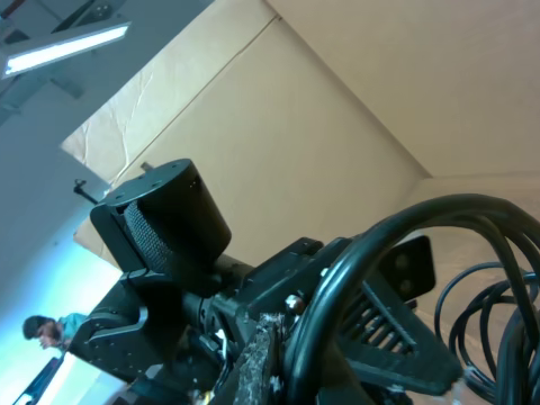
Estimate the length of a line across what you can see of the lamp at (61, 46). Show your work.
Actual span ~ 20.3 cm
Opposite edges: (58, 32), (64, 59)
Span in pixels = sqrt((64 - 58)**2 + (59 - 32)**2) = 28 px
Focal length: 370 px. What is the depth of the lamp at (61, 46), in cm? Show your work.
Distance from the camera = focal length * actual span / span in pixels = 370 * 20.3 / 28 = 268.2 cm
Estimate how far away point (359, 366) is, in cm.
12.7
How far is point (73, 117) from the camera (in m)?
3.313
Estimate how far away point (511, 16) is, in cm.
53.4
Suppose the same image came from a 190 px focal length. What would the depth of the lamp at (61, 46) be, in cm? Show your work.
Distance from the camera = focal length * actual span / span in pixels = 190 * 20.3 / 28 = 137.8 cm
